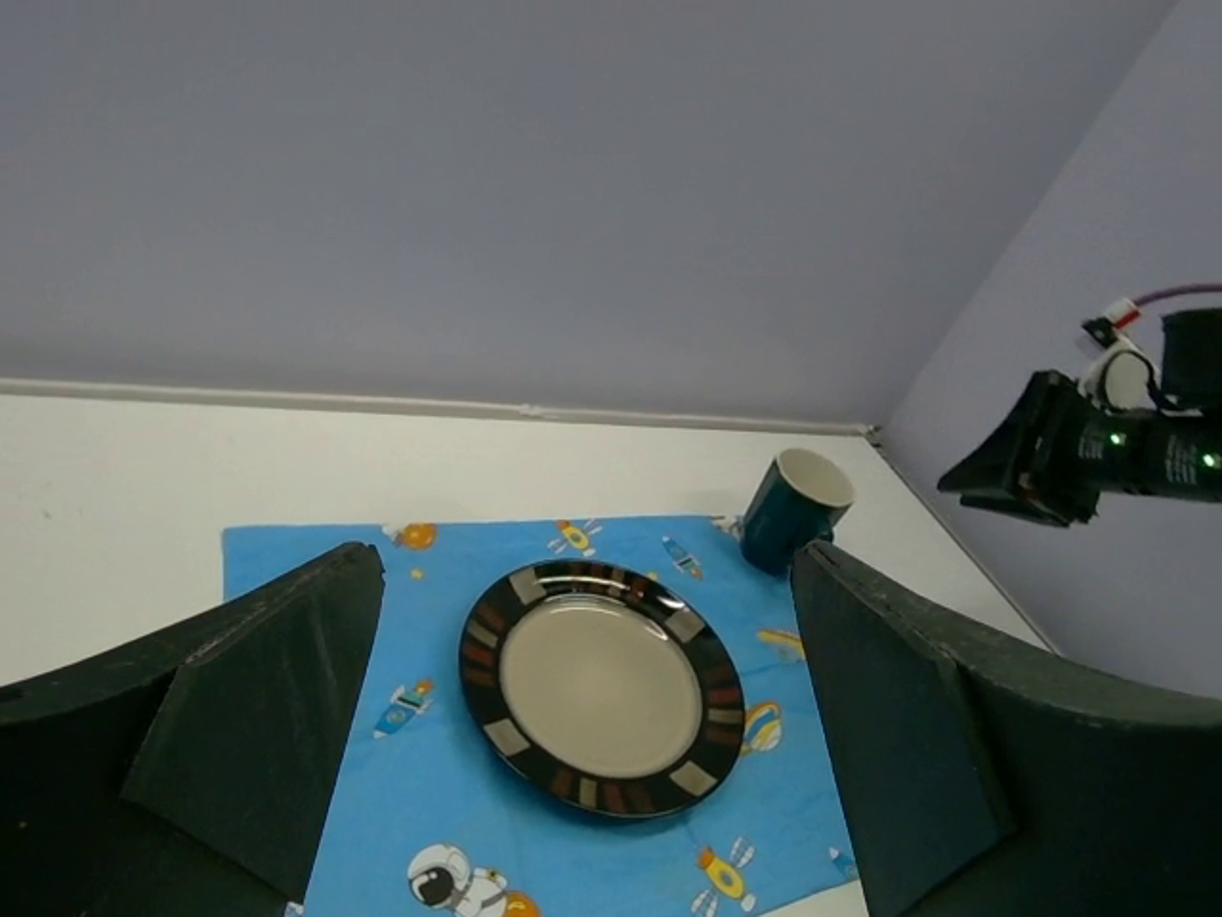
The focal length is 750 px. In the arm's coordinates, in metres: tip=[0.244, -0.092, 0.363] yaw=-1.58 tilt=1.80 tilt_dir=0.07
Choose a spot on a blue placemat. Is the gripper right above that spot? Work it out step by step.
Blue placemat: pixel (422, 791)
Spot straight below the gripper: below the picture
Error right in the picture ≈ 0.000 m
Error up in the picture ≈ 0.138 m
Picture right, in the arm's axes = (cos(yaw), sin(yaw)) = (cos(-1.58), sin(-1.58)) = (-0.009, -1.000)
Picture up, in the arm's axes = (-sin(yaw), cos(yaw)) = (1.000, -0.009)
Move = error right * picture right + error up * picture up = 0.000 * (-0.009, -1.000) + 0.138 * (1.000, -0.009) = (0.138, -0.001) m
New position = tip + move = (0.244, -0.092) + (0.138, -0.001) = (0.382, -0.093) m
Length of the move = sqrt(0.138^2 + (-0.001)^2) = 0.138 m
Lined up (within 0.02 m)? 0.138 >= 0.02, so no
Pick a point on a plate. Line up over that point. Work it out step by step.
Plate: pixel (600, 682)
Spot straight below the gripper: below the picture
Error right in the picture ≈ 0.112 m
Error up in the picture ≈ 0.241 m
Picture right, in the arm's axes = (cos(yaw), sin(yaw)) = (cos(-1.58), sin(-1.58)) = (-0.009, -1.000)
Picture up, in the arm's axes = (-sin(yaw), cos(yaw)) = (1.000, -0.009)
Move = error right * picture right + error up * picture up = 0.112 * (-0.009, -1.000) + 0.241 * (1.000, -0.009) = (0.240, -0.114) m
New position = tip + move = (0.244, -0.092) + (0.240, -0.114) = (0.484, -0.206) m
Length of the move = sqrt(0.240^2 + (-0.114)^2) = 0.266 m
Lined up before moving (within 0.02 m)? 0.266 >= 0.02, so no
